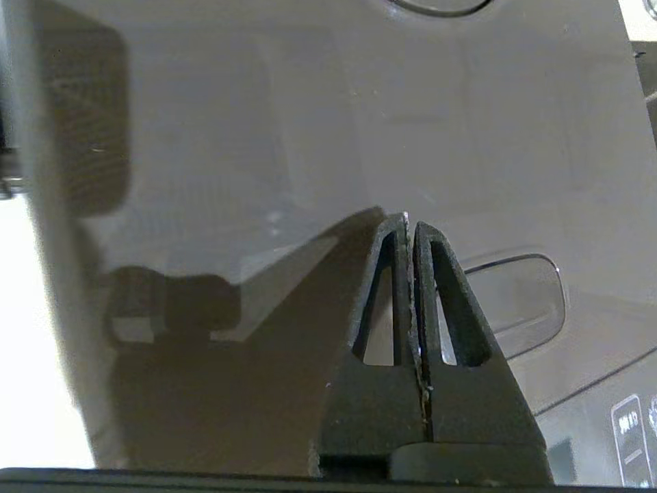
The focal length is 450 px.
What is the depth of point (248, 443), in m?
0.130
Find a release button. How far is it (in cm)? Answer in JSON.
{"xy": [519, 301], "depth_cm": 17.3}
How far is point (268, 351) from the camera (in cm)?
13.4
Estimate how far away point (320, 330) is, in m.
0.142
